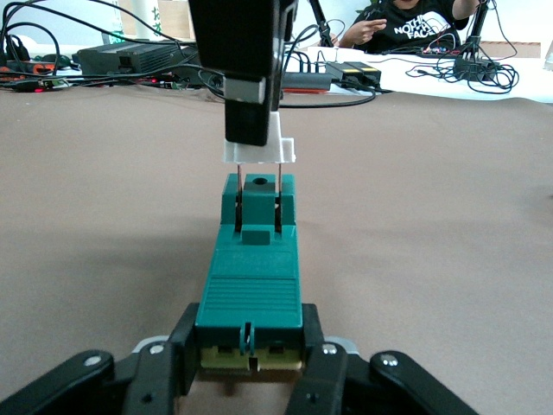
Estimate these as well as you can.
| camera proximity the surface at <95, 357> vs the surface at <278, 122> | the surface at <95, 357> |
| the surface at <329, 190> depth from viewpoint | 287 mm |
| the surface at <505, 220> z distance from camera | 253 mm |
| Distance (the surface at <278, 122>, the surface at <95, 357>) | 125 mm |
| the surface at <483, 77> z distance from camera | 725 mm |
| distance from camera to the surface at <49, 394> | 92 mm |
